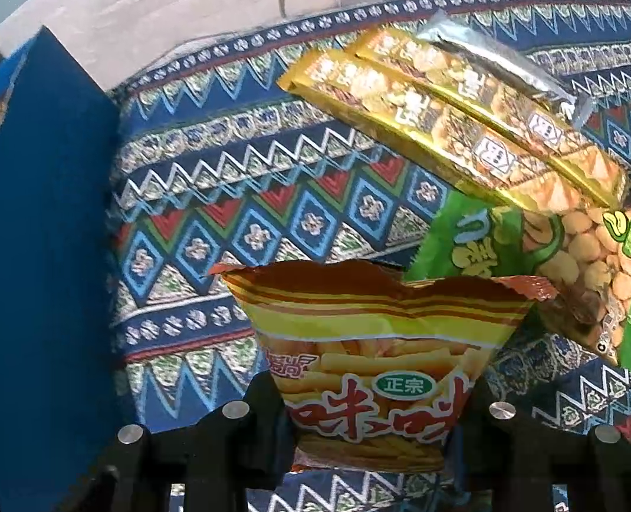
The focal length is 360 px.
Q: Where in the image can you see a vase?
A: not visible
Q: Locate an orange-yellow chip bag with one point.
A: x=375, y=352
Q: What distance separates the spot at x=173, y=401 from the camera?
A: 0.174 m
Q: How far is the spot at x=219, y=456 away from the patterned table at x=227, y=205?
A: 0.173 m
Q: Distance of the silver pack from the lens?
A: 0.206 m
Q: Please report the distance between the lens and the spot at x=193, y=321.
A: 0.191 m
